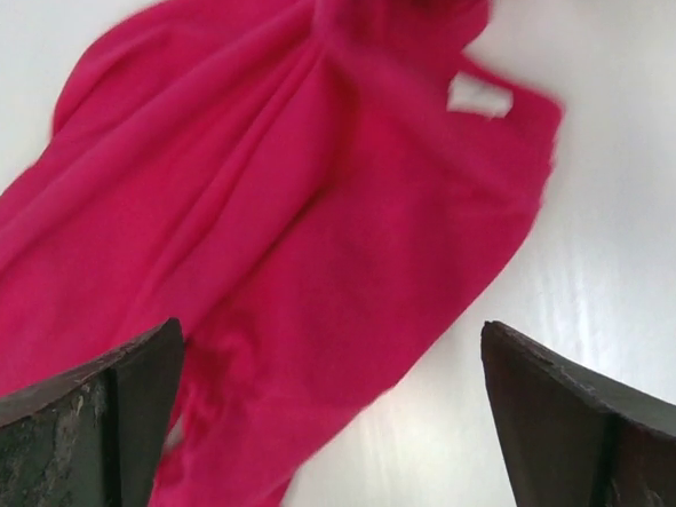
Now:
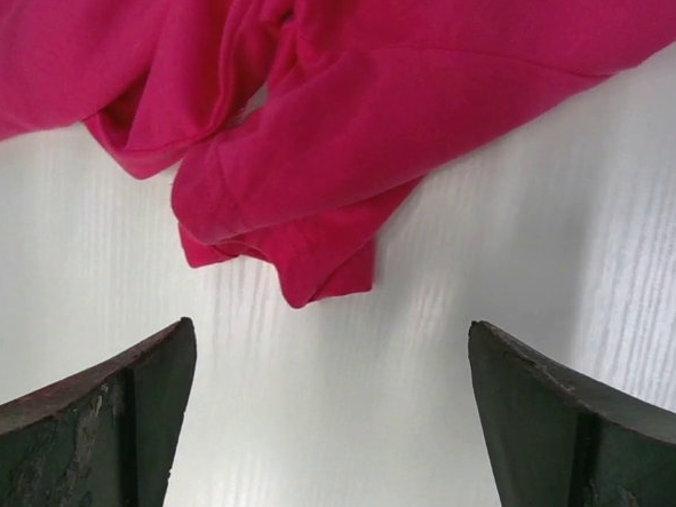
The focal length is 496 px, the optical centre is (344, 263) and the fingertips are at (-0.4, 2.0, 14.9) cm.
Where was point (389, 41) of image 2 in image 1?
[254, 397]
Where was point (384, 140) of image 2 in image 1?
[264, 463]
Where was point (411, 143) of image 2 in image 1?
[281, 460]
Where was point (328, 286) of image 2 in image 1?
out of view
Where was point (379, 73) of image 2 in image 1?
[251, 423]
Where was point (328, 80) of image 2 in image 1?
[218, 435]
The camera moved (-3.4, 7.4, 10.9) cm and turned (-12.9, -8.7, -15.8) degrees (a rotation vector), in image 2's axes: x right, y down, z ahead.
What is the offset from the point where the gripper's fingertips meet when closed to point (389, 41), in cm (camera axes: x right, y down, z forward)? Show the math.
In image 1: (254, 397)
Lens distortion: small
Corrected for the turn = (254, 397) rotated by (12.9, 8.7, 15.8) degrees = (315, 264)
Disparity in y = 264 - 41 = 223 px
Pixels from centre = 264 - 263 = 1 px
Depth = (focal length · move down - pixels from centre · move ahead) / disparity = (496 · 7.4 - 1 · 10.9) / 223 = (3670.4 - 10.9) / 223 = 3659.5 / 223 = 16.4 cm
Right of the camera = (x - centre x) · depth / focal length = (389 - 344) · 16.4 / 496 = 1.5 cm
Down from the camera = (y - centre y) · depth / focal length = (41 - 263) · 16.4 / 496 = -7.3 cm
From the fingertips = (right, down, depth) - fingertips = (1.5, -7.3, 16.4) - (-0.4, 2.0, 14.9) = (1.9, -9.3, 1.5) cm
Between the fingers? no
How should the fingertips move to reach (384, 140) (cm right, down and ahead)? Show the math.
In image 1: (264, 463)
Lens distortion: small
Corrected for the turn = (264, 463) rotated by (12.9, 8.7, 15.8) degrees = (309, 324)
Disparity in y = 324 - 140 = 184 px
Pixels from centre = 324 - 263 = 61 px
Depth = (focal length · move down - pixels from centre · move ahead) / disparity = (496 · 7.4 - 61 · 10.9) / 184 = (3670.4 - 664.9) / 184 = 3005.5 / 184 = 16.3 cm
Right of the camera = (x - centre x) · depth / focal length = (384 - 344) · 16.3 / 496 = 1.3 cm
Down from the camera = (y - centre y) · depth / focal length = (140 - 263) · 16.3 / 496 = -4.0 cm
From the fingertips = (right, down, depth) - fingertips = (1.3, -4.0, 16.3) - (-0.4, 2.0, 14.9) = (1.7, -6.0, 1.4) cm
Between the fingers? no
